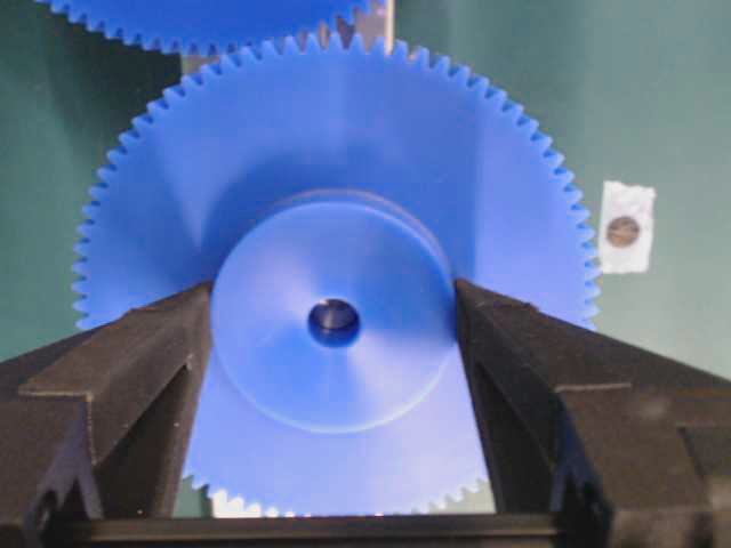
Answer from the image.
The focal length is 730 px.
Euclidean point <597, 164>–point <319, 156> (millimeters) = 124
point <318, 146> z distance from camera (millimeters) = 161
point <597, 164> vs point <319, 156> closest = point <319, 156>
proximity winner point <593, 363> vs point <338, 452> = point <593, 363>
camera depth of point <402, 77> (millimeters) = 157
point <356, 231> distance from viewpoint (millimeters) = 155
